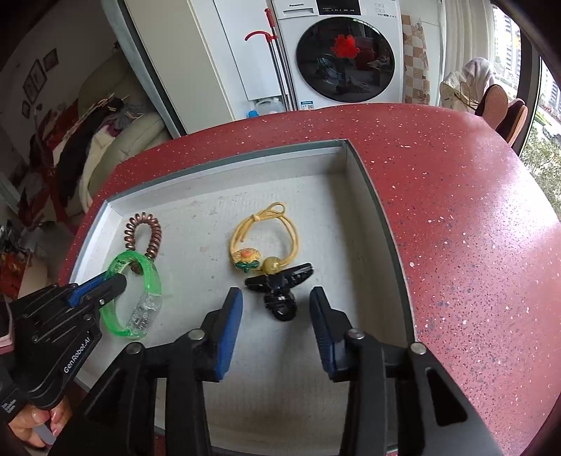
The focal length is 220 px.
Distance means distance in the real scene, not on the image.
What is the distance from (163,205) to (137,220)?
1.84 inches

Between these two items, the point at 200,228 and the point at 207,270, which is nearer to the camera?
the point at 207,270

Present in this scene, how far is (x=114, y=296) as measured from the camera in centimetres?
14.3

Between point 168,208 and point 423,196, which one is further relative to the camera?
point 168,208

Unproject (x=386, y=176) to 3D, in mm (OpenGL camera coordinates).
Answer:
(104, 59, -176)

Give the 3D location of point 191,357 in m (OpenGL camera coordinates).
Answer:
(-0.029, -0.041, -0.064)

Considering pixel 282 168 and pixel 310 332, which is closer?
pixel 310 332

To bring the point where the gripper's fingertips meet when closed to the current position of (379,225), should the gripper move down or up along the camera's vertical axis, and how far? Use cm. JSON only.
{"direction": "up", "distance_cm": 4.5}

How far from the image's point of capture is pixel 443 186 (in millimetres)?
155

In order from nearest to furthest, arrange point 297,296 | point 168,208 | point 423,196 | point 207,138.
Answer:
point 297,296
point 423,196
point 168,208
point 207,138

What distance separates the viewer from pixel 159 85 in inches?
26.39

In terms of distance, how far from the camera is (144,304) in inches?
5.39

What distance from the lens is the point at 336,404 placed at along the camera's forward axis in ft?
0.30

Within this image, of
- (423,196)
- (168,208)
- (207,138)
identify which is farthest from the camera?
(207,138)

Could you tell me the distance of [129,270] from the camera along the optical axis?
0.579ft

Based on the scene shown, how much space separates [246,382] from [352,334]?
7.6cm

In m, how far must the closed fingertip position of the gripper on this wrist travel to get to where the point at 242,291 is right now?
0.03

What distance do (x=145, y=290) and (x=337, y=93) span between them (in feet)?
3.85

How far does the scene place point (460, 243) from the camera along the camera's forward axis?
12.4 centimetres

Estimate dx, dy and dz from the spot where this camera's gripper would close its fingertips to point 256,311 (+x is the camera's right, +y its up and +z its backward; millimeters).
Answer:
(-13, -10, -4)

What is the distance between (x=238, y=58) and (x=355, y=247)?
1175 mm

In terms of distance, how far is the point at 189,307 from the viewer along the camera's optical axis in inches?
5.68

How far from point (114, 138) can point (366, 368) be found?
114.5 cm

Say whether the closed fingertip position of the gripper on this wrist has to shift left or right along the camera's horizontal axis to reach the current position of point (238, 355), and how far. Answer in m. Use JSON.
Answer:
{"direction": "left", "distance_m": 0.023}

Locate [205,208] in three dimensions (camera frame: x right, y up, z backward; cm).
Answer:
(-6.6, 2.9, -19.7)

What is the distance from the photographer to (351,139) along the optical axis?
217 mm

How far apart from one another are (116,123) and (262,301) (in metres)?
1.13
